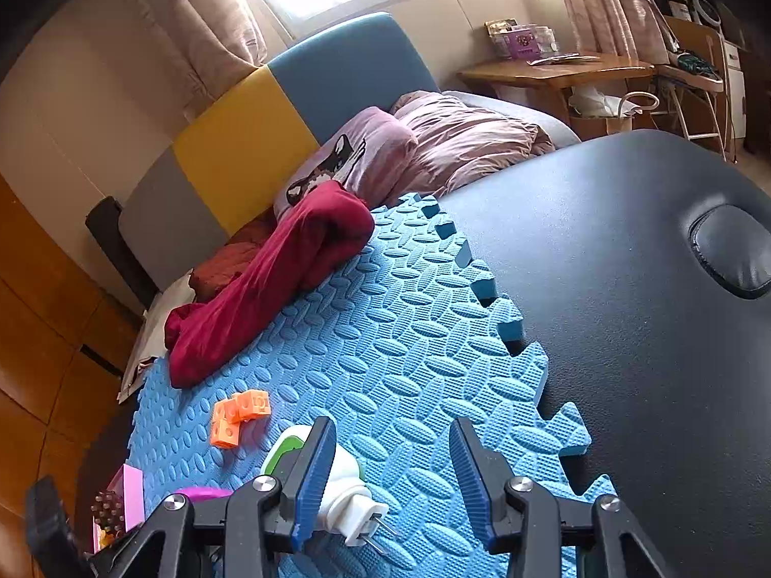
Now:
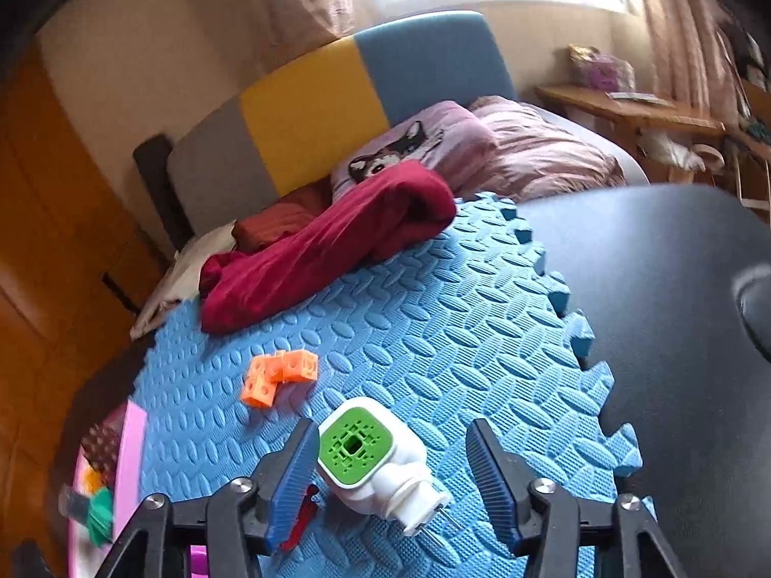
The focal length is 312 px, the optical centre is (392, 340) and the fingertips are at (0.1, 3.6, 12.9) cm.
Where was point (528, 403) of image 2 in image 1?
[459, 401]
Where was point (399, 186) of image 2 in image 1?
[310, 214]
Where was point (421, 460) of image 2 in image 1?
[355, 474]
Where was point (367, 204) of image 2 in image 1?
[286, 238]
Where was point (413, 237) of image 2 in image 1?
[338, 258]
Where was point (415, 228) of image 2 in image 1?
[337, 249]
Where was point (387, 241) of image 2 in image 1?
[314, 268]
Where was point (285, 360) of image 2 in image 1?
[239, 401]
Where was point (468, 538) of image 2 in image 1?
[419, 541]
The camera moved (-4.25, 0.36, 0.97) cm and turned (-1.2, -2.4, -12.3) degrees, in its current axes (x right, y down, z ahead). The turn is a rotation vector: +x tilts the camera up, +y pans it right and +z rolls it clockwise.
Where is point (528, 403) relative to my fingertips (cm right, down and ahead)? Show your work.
Match in image 1: (459, 401)
Lens distortion: too large to triangulate
Depth: about 17.2 cm
Right of the camera: about 8.2 cm
Down from the camera: about 3.8 cm
Offset = (right, down, depth) - fingertips = (8.2, 3.8, 17.2) - (0.1, 3.6, 12.9) = (8.1, 0.2, 4.3) cm
Between the fingers? no
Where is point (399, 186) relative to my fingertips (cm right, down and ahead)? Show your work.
Match in image 1: (310, 214)
Lens distortion: too large to triangulate
Depth: about 24.2 cm
Right of the camera: about 0.7 cm
Down from the camera: about -13.1 cm
Offset = (right, down, depth) - fingertips = (0.7, -13.1, 24.2) - (0.1, 3.6, 12.9) = (0.6, -16.7, 11.3) cm
Between the fingers? no
